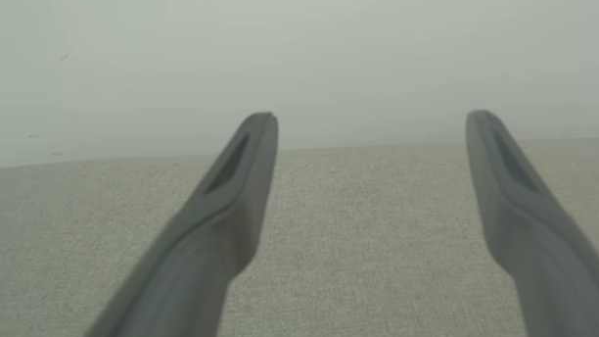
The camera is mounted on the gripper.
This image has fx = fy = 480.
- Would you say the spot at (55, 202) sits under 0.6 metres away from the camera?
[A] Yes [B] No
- [A] Yes
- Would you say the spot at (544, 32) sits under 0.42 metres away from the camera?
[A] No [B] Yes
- [A] No
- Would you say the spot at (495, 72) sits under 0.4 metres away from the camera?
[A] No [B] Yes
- [A] No
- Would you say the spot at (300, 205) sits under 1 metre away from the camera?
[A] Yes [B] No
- [A] Yes
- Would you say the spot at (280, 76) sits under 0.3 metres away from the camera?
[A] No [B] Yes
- [A] No
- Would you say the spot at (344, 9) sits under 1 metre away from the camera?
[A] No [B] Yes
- [B] Yes
